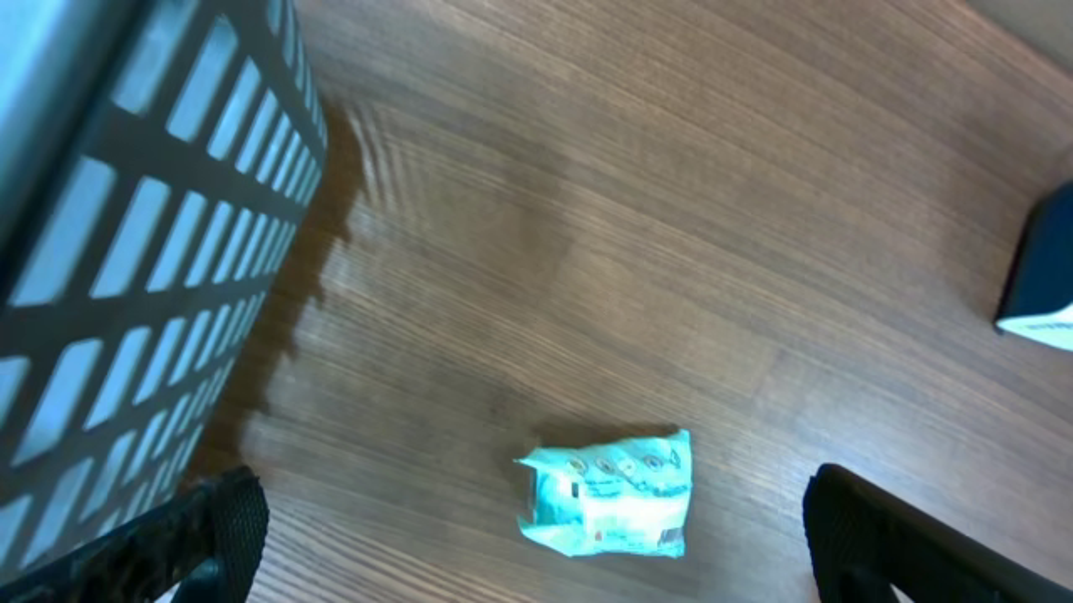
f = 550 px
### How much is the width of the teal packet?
about 62 millimetres

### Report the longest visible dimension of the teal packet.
about 97 millimetres

